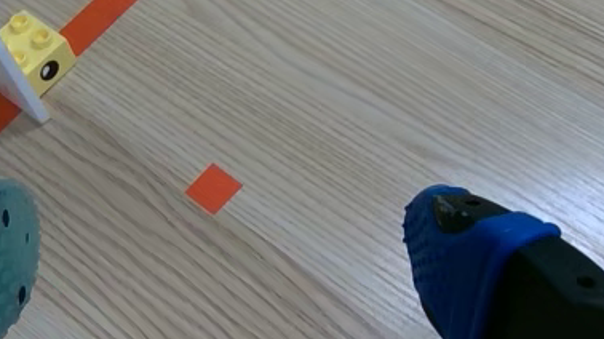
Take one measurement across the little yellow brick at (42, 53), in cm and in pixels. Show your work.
Real size ≈ 3.7 cm
Edge pixels: (16, 14), (58, 77)
Size in the image = √((58 − 16)² + (77 − 14)²) = 76 px
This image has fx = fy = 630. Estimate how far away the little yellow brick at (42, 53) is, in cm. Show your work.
Distance = focal length × real size ÷ size in the image = 630 × 3.7 ÷ 76 = 30.7 cm
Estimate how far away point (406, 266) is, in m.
0.278
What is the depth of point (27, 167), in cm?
30.3
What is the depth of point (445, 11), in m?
0.331
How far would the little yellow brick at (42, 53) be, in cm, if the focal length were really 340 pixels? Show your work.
Distance = focal length × real size ÷ size in the image = 340 × 3.7 ÷ 76 = 16.6 cm
